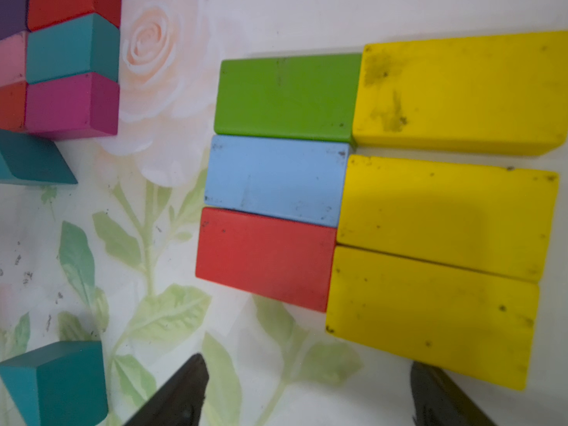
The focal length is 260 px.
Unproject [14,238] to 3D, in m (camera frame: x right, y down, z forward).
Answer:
(-0.197, 0.017, 0.212)

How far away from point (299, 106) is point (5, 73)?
21.4 cm

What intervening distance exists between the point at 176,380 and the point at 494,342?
0.318 ft

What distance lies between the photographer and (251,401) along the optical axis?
4.93 inches

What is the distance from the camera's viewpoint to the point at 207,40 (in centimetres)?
13.9

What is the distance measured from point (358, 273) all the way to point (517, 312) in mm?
47

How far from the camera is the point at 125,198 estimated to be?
163 millimetres

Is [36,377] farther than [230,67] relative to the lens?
Yes

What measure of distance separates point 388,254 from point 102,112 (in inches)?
6.70

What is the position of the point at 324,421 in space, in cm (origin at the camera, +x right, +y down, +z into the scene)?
(1.8, 8.4, 11.0)

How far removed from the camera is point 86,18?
15.7 centimetres

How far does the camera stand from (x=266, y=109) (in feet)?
0.353

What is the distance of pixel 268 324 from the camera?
122 millimetres

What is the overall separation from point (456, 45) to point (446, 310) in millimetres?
79

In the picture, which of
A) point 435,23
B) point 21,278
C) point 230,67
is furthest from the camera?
point 21,278

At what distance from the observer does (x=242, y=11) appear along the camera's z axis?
0.130 m

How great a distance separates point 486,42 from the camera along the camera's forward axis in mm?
76

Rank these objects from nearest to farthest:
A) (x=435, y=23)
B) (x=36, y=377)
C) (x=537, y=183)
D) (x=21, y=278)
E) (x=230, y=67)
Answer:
(x=537, y=183) < (x=435, y=23) < (x=230, y=67) < (x=36, y=377) < (x=21, y=278)

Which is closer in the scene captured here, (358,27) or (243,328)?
(358,27)

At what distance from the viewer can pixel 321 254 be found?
0.315 feet

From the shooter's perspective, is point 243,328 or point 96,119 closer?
point 243,328

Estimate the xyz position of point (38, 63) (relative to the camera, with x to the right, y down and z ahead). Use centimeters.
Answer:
(-14.8, -8.6, 17.5)

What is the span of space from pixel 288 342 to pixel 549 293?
0.099 meters
